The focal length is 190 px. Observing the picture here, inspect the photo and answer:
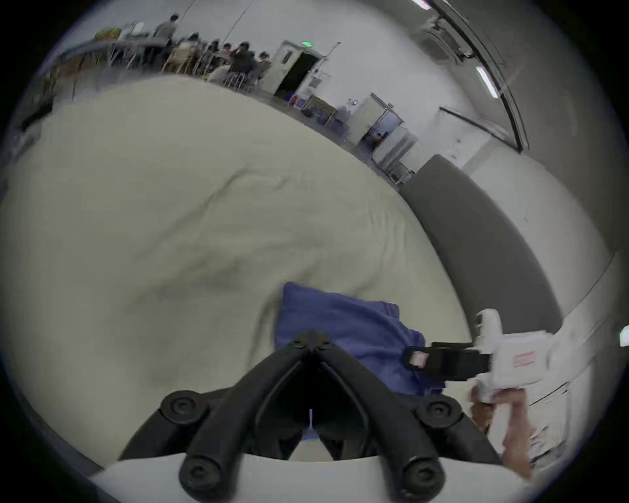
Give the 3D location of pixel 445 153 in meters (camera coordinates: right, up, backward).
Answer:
(6.027, 4.577, -6.384)

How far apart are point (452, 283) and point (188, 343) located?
1.145 metres

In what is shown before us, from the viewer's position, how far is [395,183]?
20.123ft

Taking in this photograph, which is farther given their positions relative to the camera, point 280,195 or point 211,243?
point 280,195

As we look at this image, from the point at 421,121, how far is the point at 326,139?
7.671 meters

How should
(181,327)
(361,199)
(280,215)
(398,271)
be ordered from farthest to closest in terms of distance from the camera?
1. (361,199)
2. (398,271)
3. (280,215)
4. (181,327)

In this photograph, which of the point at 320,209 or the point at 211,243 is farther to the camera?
the point at 320,209

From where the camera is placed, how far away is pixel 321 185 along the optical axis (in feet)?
1.681

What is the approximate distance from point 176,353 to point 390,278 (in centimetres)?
44.0

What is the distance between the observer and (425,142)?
20.276 feet

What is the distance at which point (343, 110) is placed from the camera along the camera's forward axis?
16.808 ft

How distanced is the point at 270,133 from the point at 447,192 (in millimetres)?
1153

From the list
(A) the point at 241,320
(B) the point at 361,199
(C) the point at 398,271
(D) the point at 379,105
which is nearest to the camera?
(A) the point at 241,320

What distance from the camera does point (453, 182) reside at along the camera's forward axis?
0.986m

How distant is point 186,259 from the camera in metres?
0.177

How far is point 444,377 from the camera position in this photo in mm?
167

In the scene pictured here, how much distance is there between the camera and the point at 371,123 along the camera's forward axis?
5780 mm

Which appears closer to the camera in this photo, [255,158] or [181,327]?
[181,327]

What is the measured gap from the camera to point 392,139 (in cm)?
577.1

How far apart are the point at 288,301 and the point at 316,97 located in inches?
270.09

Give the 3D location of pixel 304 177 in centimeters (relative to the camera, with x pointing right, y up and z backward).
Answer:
(-2.8, 20.2, -47.7)

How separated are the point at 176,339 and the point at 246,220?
0.620ft

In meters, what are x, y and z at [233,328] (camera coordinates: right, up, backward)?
(-0.083, -0.078, -0.169)
